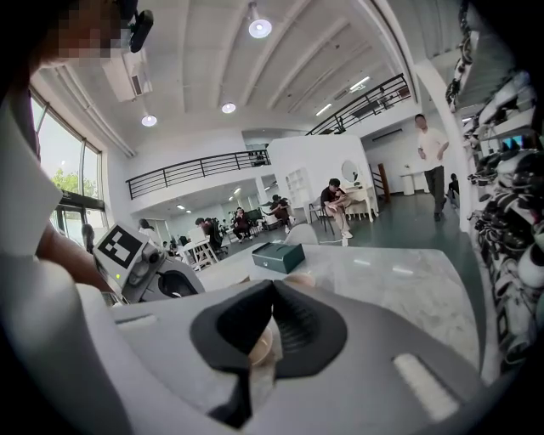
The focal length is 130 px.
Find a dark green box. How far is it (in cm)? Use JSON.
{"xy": [278, 256], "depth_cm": 57.6}
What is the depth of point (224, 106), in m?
3.83
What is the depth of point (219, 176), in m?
5.01
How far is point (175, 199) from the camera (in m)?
4.50
